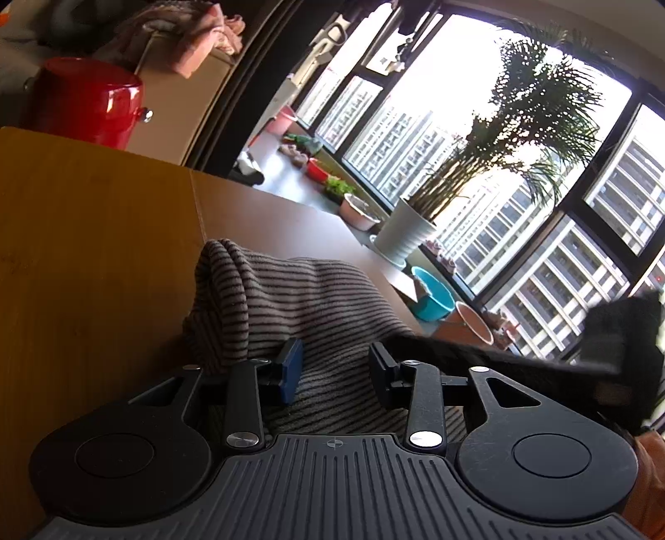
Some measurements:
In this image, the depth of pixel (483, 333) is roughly 61 inches.
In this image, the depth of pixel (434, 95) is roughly 91 inches.
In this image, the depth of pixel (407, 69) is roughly 97 inches.
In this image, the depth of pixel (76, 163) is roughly 9 inches.
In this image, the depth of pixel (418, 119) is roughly 96 inches.
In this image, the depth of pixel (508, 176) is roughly 71 inches.
